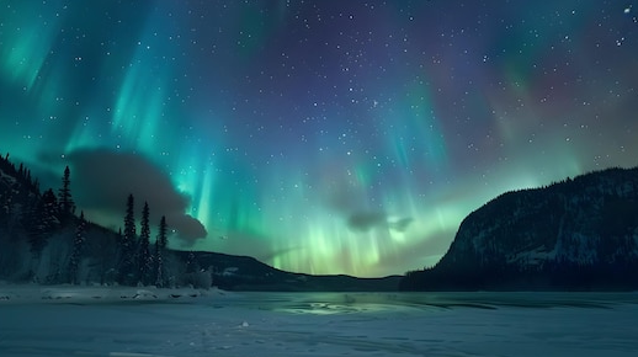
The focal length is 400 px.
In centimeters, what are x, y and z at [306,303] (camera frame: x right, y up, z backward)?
(-168, -1596, -5060)

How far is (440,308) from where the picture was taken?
3632 centimetres

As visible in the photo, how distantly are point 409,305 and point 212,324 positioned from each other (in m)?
26.8

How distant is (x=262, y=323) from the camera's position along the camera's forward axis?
2103cm

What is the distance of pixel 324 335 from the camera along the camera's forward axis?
15.8 m

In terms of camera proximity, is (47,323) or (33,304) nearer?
(47,323)

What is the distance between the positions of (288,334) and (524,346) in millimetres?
8534

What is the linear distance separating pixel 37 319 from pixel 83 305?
16.3 meters

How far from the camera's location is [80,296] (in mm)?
53051

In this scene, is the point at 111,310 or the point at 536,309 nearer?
the point at 111,310

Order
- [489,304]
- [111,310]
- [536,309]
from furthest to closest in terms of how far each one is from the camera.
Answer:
[489,304] > [536,309] > [111,310]

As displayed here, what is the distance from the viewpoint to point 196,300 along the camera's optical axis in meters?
53.5

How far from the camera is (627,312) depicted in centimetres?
3140

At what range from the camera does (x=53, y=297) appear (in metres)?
47.6

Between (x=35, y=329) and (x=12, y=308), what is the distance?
63.2 feet

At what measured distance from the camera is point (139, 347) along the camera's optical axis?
12.2 meters

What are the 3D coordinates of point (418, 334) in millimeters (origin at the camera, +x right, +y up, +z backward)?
(3991, -6308, -16119)

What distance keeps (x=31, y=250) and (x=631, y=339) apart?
89415 mm

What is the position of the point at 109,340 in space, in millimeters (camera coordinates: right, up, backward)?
(-7354, -5678, -13691)

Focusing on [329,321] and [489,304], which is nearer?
[329,321]

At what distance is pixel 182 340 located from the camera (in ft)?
45.6

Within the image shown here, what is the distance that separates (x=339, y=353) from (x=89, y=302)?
141 feet

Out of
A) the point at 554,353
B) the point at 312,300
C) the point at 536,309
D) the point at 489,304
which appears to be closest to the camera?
the point at 554,353
